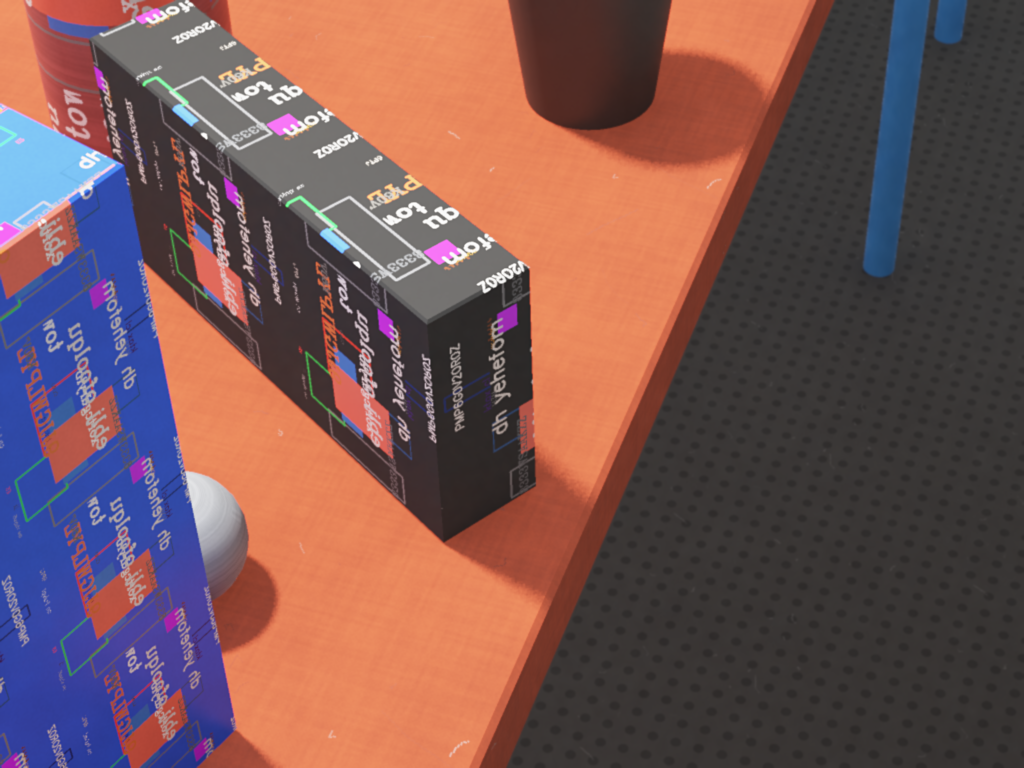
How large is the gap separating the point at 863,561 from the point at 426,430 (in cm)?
108.5

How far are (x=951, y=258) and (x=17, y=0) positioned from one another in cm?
120.7

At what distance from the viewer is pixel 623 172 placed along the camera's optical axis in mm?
741

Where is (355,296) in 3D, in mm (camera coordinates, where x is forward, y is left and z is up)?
(583, 44, 25)

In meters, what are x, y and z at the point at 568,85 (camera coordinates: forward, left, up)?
(0.744, -0.020, 0.108)

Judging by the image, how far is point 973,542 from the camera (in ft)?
5.36

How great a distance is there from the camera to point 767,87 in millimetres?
776

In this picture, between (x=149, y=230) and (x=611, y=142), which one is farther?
(x=611, y=142)

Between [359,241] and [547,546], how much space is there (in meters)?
0.11

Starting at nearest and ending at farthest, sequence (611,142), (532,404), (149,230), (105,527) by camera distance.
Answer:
(105,527), (532,404), (149,230), (611,142)

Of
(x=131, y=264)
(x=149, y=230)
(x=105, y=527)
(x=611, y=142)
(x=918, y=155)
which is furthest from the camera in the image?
(x=918, y=155)

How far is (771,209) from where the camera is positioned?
6.353ft

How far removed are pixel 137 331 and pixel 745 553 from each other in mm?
1211

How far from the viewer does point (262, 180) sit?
59.9 centimetres

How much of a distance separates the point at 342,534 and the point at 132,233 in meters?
0.20

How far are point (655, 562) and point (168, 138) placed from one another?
1.03 meters

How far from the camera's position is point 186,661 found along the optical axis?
532 millimetres

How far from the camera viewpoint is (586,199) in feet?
2.40

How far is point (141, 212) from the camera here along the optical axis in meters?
0.69

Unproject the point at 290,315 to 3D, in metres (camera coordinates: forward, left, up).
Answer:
(0.628, 0.067, 0.021)

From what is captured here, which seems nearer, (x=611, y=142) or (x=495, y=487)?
(x=495, y=487)

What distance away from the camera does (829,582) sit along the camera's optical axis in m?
1.61
